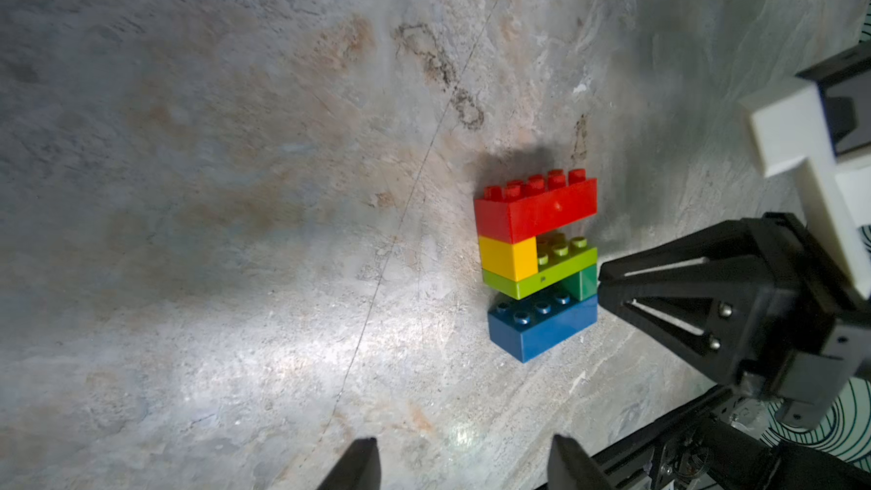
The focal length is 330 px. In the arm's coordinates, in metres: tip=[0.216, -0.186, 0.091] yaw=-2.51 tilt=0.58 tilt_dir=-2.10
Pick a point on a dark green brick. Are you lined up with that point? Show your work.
Dark green brick: at (583, 282)
Spot straight below the gripper: (374, 336)
Offset right in the image ≈ 0.120 m
Offset up in the image ≈ 0.015 m
Image right, in the arm's axes = (cos(yaw), sin(yaw)) = (cos(-2.51), sin(-2.51)) = (-0.807, -0.590)
Image up, in the arm's axes = (-sin(yaw), cos(yaw)) = (0.590, -0.807)
Move = offset right · image right + offset up · image up = 0.120 · (-0.807, -0.590) + 0.015 · (0.590, -0.807) = (-0.088, -0.083) m
Target = tip + move = (0.216, -0.186) + (-0.088, -0.083) = (0.128, -0.269) m
Distance to move = √((-0.088)² + (-0.083)²) = 0.121 m
Lined up (within 0.02 m)? 0.121 ≥ 0.02, so no
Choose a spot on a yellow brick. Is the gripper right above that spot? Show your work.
Yellow brick: at (505, 258)
Spot straight below the gripper: (374, 336)
Offset right in the image ≈ 0.066 m
Offset up in the image ≈ 0.034 m
Image right, in the arm's axes = (cos(yaw), sin(yaw)) = (cos(-2.51), sin(-2.51)) = (-0.807, -0.590)
Image up, in the arm's axes = (-sin(yaw), cos(yaw)) = (0.590, -0.807)
Move = offset right · image right + offset up · image up = 0.066 · (-0.807, -0.590) + 0.034 · (0.590, -0.807) = (-0.033, -0.066) m
Target = tip + move = (0.216, -0.186) + (-0.033, -0.066) = (0.183, -0.252) m
Distance to move = √((-0.033)² + (-0.066)²) = 0.074 m
Lined up (within 0.02 m)? 0.074 ≥ 0.02, so no
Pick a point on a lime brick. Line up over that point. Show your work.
Lime brick: at (532, 282)
Spot straight below the gripper: (374, 336)
Offset right in the image ≈ 0.080 m
Offset up in the image ≈ 0.021 m
Image right, in the arm's axes = (cos(yaw), sin(yaw)) = (cos(-2.51), sin(-2.51)) = (-0.807, -0.590)
Image up, in the arm's axes = (-sin(yaw), cos(yaw)) = (0.590, -0.807)
Move = offset right · image right + offset up · image up = 0.080 · (-0.807, -0.590) + 0.021 · (0.590, -0.807) = (-0.052, -0.064) m
Target = tip + move = (0.216, -0.186) + (-0.052, -0.064) = (0.164, -0.250) m
Distance to move = √((-0.052)² + (-0.064)²) = 0.082 m
Already lined up (within 0.02 m)? 0.082 ≥ 0.02, so no
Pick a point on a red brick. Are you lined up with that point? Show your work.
Red brick: at (537, 211)
Spot straight below the gripper: (374, 336)
Offset right in the image ≈ 0.081 m
Offset up in the image ≈ 0.056 m
Image right, in the arm's axes = (cos(yaw), sin(yaw)) = (cos(-2.51), sin(-2.51)) = (-0.807, -0.590)
Image up, in the arm's axes = (-sin(yaw), cos(yaw)) = (0.590, -0.807)
Move = offset right · image right + offset up · image up = 0.081 · (-0.807, -0.590) + 0.056 · (0.590, -0.807) = (-0.032, -0.093) m
Target = tip + move = (0.216, -0.186) + (-0.032, -0.093) = (0.184, -0.279) m
Distance to move = √((-0.032)² + (-0.093)²) = 0.098 m
Lined up (within 0.02 m)? 0.098 ≥ 0.02, so no
